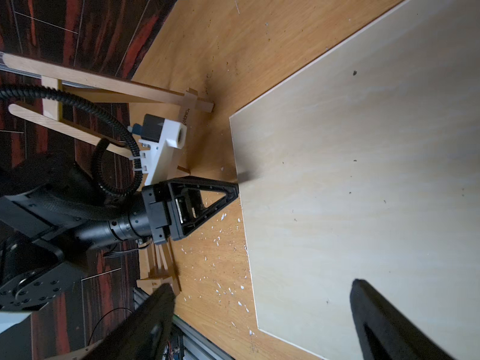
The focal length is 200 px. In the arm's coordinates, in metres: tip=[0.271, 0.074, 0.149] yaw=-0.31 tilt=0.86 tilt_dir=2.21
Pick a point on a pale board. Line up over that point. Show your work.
Pale board: at (390, 161)
Spot straight below the gripper: (360, 236)
Gap right in the image ≈ 0.024 m
Gap up in the image ≈ 0.066 m
Image right, in the arm's axes = (cos(yaw), sin(yaw)) = (cos(-0.31), sin(-0.31)) = (0.952, -0.305)
Image up, in the arm's axes = (-sin(yaw), cos(yaw)) = (0.305, 0.952)
Move = gap right · image right + gap up · image up = 0.024 · (0.952, -0.305) + 0.066 · (0.305, 0.952) = (0.043, 0.056) m
Target = tip + move = (0.271, 0.074) + (0.043, 0.056) = (0.314, 0.130) m
Length of the move = √(0.043² + 0.056²) = 0.071 m
Lined up before moving (within 0.02 m)? 0.071 ≥ 0.02, so no
